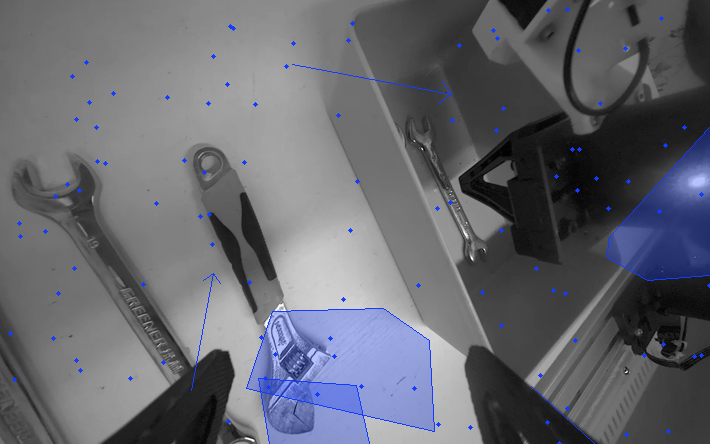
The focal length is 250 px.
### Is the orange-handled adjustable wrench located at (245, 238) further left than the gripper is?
Yep

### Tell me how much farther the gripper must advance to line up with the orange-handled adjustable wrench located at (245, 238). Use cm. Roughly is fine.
9

